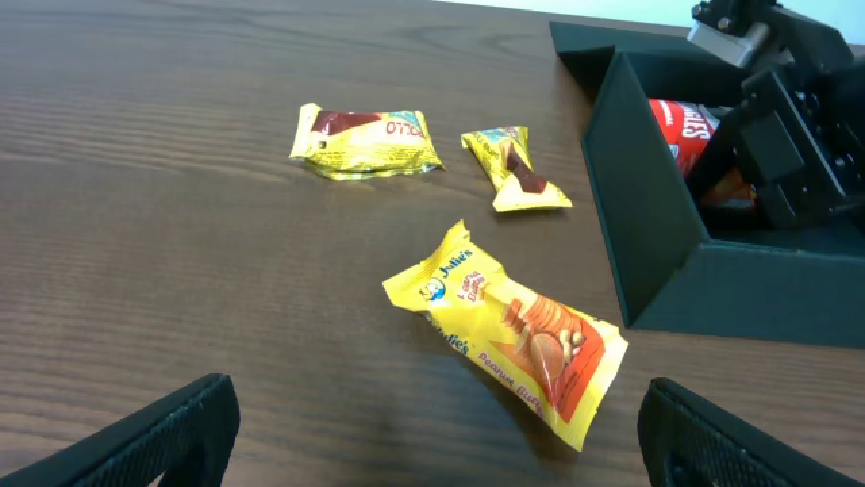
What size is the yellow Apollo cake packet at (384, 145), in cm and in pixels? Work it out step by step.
Actual span ≈ 9.7 cm
Endpoints: (295, 139), (434, 149)
Span in the image = √((434 - 295)² + (149 - 139)²) = 139 px
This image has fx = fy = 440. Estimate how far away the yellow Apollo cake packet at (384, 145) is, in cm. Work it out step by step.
Distance = focal length × actual span / span in the image = 440 × 9.7 / 139 = 30.7 cm
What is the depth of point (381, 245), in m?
0.28
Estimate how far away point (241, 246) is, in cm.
27.1
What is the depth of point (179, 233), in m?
0.27
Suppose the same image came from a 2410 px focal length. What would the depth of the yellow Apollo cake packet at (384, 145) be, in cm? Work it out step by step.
Distance = focal length × actual span / span in the image = 2410 × 9.7 / 139 = 168.2 cm
